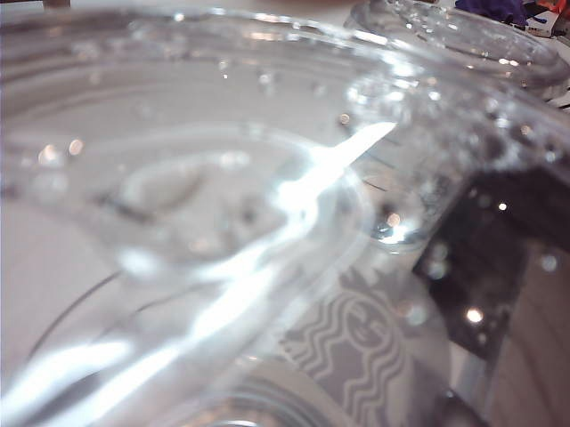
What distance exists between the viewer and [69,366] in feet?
0.472

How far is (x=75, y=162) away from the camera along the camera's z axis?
236 millimetres

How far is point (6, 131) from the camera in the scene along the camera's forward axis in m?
0.249

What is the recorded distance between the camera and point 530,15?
845 millimetres

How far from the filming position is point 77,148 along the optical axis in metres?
0.246

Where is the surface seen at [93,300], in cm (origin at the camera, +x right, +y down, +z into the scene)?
(-8.1, 3.5, 16.7)

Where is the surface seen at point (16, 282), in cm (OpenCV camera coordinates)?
(-11.4, 2.8, 16.7)

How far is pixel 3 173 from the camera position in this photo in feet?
0.719

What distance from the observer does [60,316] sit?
15.9 cm

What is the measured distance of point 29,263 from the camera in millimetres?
176

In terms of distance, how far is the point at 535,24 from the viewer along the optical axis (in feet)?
2.735
